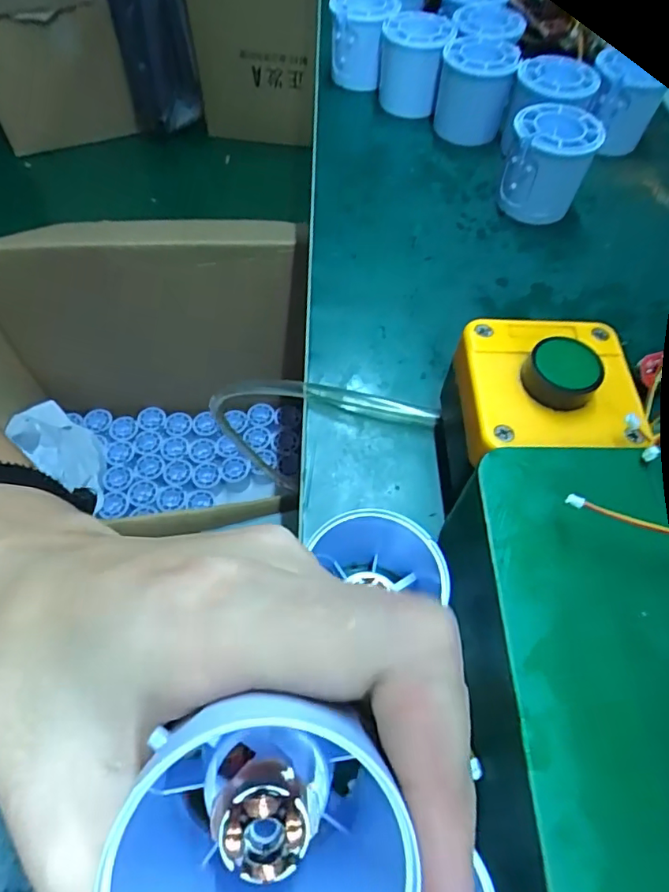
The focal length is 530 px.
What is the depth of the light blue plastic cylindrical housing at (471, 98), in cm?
40.6
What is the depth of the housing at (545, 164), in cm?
35.3
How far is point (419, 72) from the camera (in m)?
0.39
